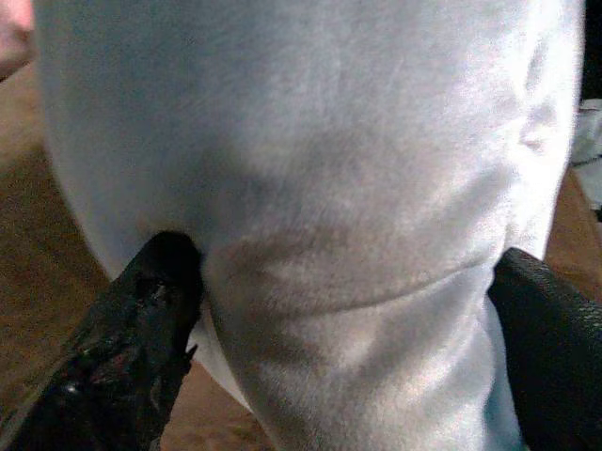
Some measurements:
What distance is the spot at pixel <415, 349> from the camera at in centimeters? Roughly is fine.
~7 cm

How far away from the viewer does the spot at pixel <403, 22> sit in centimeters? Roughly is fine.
~6 cm

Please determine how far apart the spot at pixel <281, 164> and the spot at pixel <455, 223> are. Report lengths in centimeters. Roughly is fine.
~3 cm

